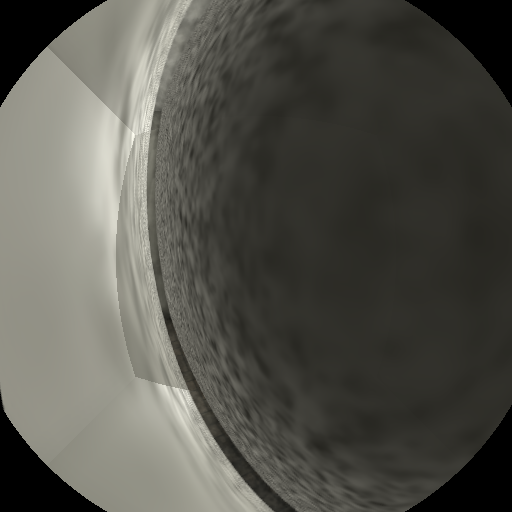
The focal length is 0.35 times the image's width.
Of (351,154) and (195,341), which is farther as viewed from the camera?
(195,341)

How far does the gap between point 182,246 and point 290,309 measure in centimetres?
39.1

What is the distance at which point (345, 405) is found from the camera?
0.084m

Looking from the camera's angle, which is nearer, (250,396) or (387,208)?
(387,208)

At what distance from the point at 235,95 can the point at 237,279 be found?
21.1cm

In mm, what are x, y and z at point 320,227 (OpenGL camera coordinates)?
(36, 16, -95)

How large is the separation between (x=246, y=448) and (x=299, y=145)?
0.910 m

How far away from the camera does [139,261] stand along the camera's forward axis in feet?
0.564

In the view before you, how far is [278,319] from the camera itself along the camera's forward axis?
139 mm

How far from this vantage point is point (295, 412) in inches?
5.26

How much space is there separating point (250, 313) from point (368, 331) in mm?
124

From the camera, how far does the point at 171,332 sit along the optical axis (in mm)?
1825

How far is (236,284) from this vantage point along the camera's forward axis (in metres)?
0.195

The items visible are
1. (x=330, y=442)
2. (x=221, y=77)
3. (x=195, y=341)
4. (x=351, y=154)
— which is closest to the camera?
(x=351, y=154)

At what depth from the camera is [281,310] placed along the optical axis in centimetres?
13.5

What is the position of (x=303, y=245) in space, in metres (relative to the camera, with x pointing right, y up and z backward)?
(0.029, 0.006, -0.107)

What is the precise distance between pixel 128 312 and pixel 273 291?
10.5 centimetres

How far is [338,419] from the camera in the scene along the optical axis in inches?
3.47

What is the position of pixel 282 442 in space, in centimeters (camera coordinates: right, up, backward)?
(4.2, -29.2, -16.7)

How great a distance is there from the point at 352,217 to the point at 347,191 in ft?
0.044

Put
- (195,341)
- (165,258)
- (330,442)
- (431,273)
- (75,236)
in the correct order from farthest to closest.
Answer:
(165,258), (195,341), (330,442), (431,273), (75,236)

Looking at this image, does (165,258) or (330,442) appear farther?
(165,258)

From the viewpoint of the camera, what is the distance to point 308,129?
86 millimetres
